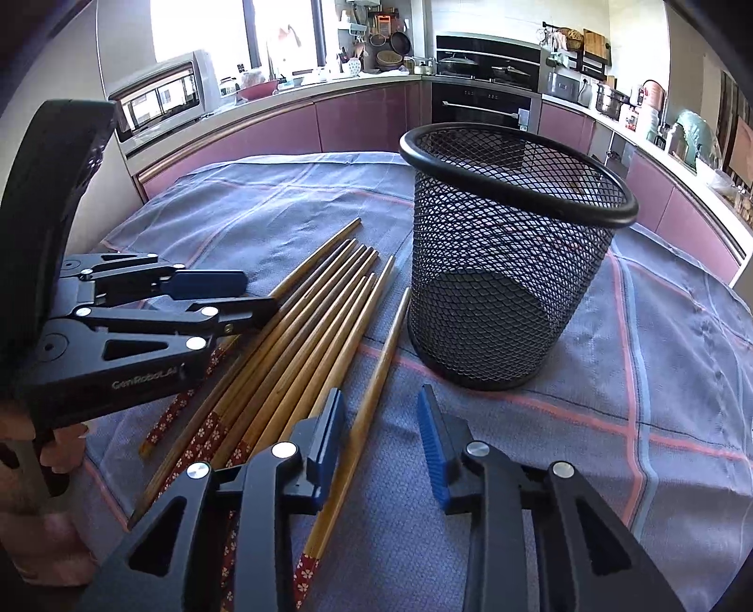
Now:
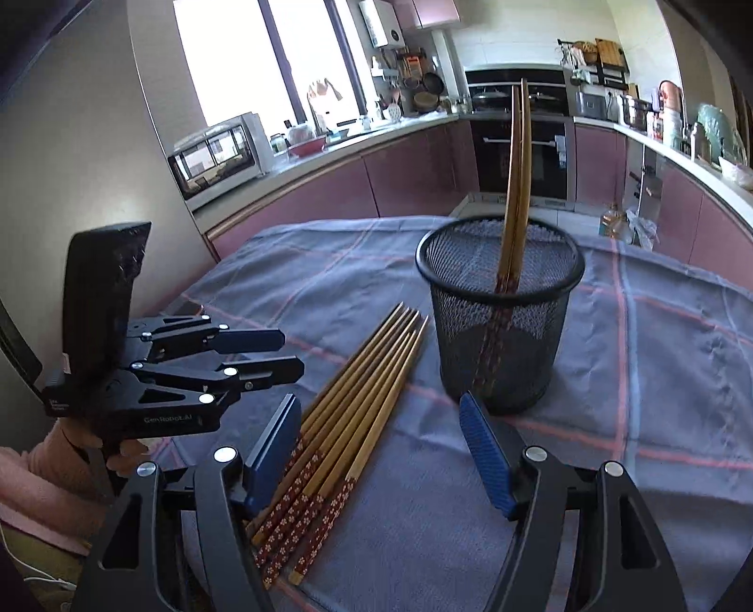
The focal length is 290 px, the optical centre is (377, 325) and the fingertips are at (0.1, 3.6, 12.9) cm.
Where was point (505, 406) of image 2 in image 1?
[502, 379]
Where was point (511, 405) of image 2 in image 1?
[510, 378]
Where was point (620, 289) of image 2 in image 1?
[612, 252]
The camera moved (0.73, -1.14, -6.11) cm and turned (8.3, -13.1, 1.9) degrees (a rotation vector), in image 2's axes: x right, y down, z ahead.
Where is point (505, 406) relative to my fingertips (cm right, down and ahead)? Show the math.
Same point in image 1: (502, 379)
Lens distortion: large, but it mostly cancels out here
Without the rotation = (502, 379) rotated by (-8.3, 13.1, -1.9) degrees = (602, 429)
Shift in x = 602 - 505 = 97 px
Pixels from centre = 602 - 377 = 225 px
Depth = (focal length * move right - pixels from centre * move ahead) / shift = (290 * 0.73 - 225 * (-6.11)) / 97 = (211.7 - (-1374.75)) / 97 = 1586.45 / 97 = 16.4 cm
Right of the camera ~ 7.9 cm
Down from the camera ~ 5.0 cm
From the fingertips = (right, down, depth) - fingertips = (7.9, 5.0, 16.4) - (0.1, 3.6, 12.9) = (7.8, 1.4, 3.5) cm
Between the fingers? no
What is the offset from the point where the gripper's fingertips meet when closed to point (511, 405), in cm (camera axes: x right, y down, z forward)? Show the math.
Same point in image 1: (510, 378)
Lens distortion: large, but it mostly cancels out here
Without the rotation = (510, 378) rotated by (-8.3, 13.1, -1.9) degrees = (613, 428)
Shift in x = 613 - 511 = 102 px
Pixels from centre = 613 - 377 = 236 px
Depth = (focal length * move right - pixels from centre * move ahead) / shift = (290 * 0.73 - 236 * (-6.11)) / 102 = (211.7 - (-1441.96)) / 102 = 1653.66 / 102 = 16.2 cm
Right of the camera ~ 8.3 cm
Down from the camera ~ 4.9 cm
From the fingertips = (right, down, depth) - fingertips = (8.3, 4.9, 16.2) - (0.1, 3.6, 12.9) = (8.2, 1.3, 3.3) cm
Between the fingers? no
